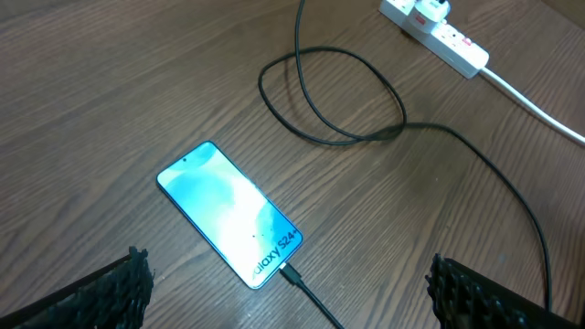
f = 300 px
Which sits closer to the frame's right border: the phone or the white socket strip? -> the white socket strip
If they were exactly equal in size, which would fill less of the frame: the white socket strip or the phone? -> the white socket strip
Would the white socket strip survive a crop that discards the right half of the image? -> no
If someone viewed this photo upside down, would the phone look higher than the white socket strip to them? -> yes
